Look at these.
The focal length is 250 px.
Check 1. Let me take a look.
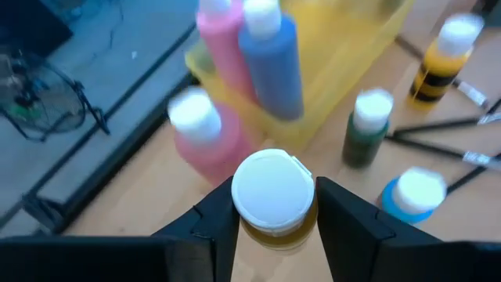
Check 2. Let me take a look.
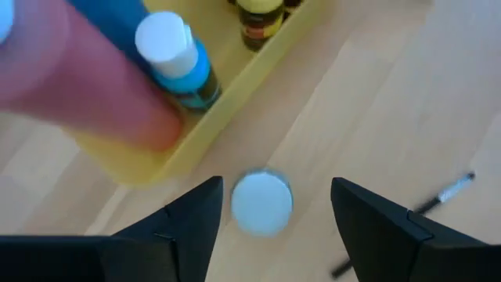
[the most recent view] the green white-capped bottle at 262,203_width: 0.027 m.
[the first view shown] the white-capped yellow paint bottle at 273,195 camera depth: 0.083 m.
